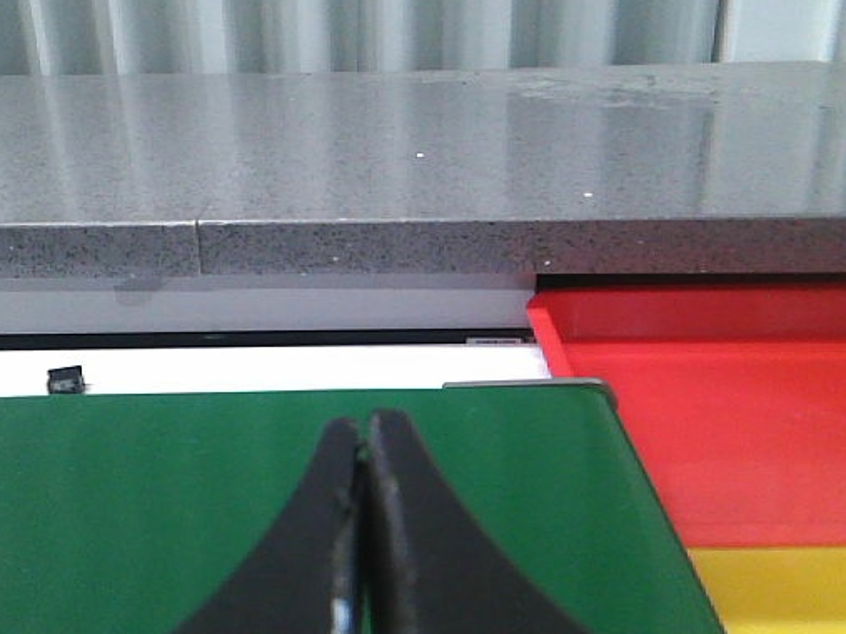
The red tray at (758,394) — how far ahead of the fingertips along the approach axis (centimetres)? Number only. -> 33.2
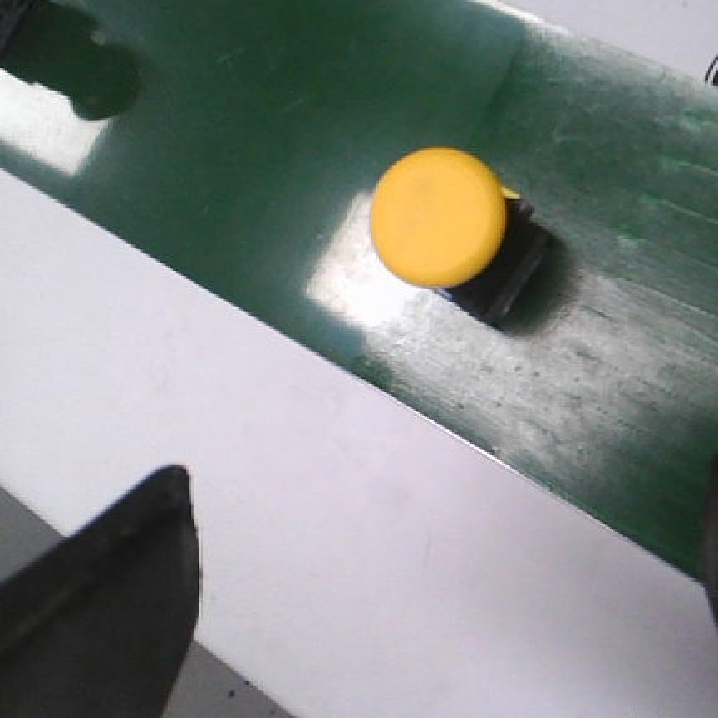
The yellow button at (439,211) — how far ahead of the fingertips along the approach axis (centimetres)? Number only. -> 10.8
